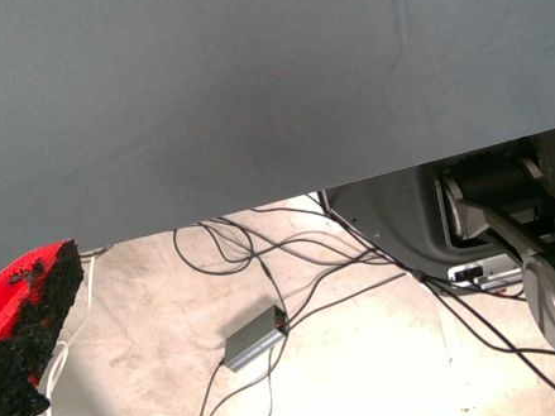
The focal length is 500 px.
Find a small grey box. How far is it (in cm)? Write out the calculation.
Position in the image: (266, 329)
Opposite edges: (245, 325), (263, 350)
Span in the image = sqrt((263 - 245)^2 + (350 - 325)^2) = 31 px
Actual span ≈ 10.5 cm
Distance from the camera = focal length * actual span / span in the image = 500 * 10.5 / 31 = 169.4 cm
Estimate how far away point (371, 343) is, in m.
1.713
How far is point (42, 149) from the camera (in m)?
0.302
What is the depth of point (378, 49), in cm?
28.5
